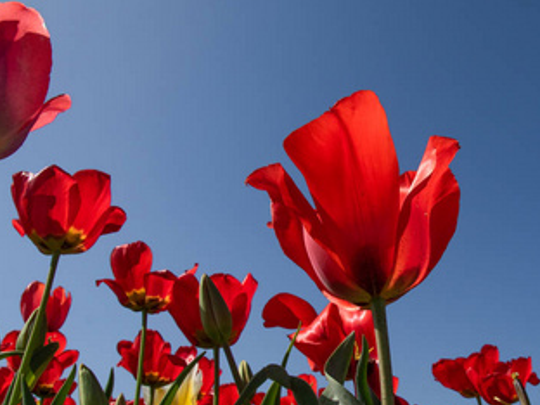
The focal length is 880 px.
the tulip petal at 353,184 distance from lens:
36.8 cm
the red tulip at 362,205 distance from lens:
37.3 cm
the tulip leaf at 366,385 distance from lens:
40.2 cm
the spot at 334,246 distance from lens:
37.5 cm
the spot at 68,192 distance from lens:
66.3 cm
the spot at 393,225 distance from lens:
37.2 cm
